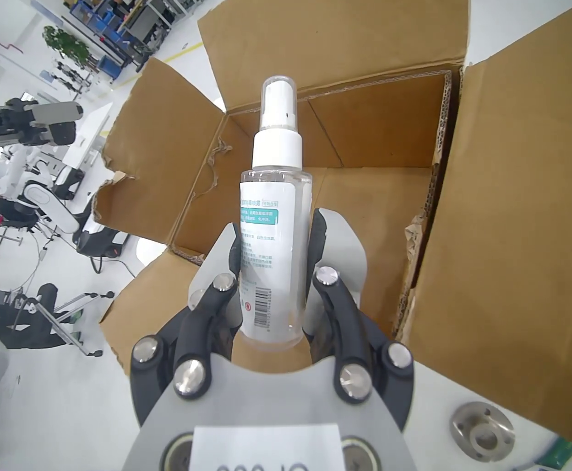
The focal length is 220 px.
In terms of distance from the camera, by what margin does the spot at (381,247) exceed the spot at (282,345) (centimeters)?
19.3 centimeters behind.

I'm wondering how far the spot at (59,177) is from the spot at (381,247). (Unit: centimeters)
Best guess: 404.5 centimeters.

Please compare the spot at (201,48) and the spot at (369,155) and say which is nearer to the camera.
It's the spot at (369,155).

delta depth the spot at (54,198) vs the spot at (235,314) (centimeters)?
Around 136.9 centimeters deeper.

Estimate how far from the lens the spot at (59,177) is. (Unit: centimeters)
That's 266.1 centimeters.

